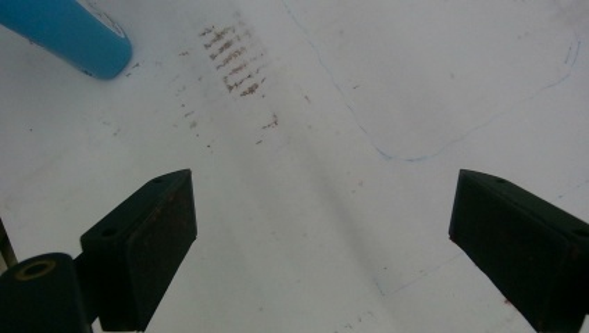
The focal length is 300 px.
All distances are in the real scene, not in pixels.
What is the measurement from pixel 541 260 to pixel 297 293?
18.5 cm

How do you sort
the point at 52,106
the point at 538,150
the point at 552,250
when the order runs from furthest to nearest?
the point at 52,106, the point at 538,150, the point at 552,250

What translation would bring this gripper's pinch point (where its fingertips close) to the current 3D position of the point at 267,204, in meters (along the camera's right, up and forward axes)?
(-0.030, -0.024, 0.124)

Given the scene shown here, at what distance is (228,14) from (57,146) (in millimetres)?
186

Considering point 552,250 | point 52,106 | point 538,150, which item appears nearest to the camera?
point 552,250

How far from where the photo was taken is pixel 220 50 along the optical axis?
0.833 feet

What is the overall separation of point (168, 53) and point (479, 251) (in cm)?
26.5

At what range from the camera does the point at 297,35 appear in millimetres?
250

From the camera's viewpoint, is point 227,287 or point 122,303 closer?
point 122,303

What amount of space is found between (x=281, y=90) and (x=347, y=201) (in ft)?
0.34

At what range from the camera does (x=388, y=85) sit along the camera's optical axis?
0.24 m

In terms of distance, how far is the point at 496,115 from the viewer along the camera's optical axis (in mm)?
229

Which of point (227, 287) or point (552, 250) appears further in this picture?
point (227, 287)

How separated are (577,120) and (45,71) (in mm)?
439

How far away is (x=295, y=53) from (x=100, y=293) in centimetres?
22.4

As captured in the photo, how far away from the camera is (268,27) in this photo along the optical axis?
0.829ft

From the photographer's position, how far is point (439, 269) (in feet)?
0.72

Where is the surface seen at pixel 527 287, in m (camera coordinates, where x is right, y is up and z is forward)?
(0.054, -0.028, 0.069)

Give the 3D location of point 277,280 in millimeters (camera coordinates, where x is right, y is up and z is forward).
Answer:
(-13, -87, 229)

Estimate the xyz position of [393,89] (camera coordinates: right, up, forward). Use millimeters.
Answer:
(79, 60, 238)

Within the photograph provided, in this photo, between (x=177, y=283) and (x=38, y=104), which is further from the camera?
(x=38, y=104)

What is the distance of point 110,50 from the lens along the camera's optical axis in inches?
9.20

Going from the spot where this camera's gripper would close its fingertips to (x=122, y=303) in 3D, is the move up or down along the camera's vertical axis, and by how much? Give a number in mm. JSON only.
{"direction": "down", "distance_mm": 22}

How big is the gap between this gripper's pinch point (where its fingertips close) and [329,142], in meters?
0.13

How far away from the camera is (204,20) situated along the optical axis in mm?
259

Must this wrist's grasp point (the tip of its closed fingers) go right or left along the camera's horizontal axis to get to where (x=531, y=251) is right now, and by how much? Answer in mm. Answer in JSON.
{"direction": "right", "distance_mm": 44}

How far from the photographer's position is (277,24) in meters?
0.25
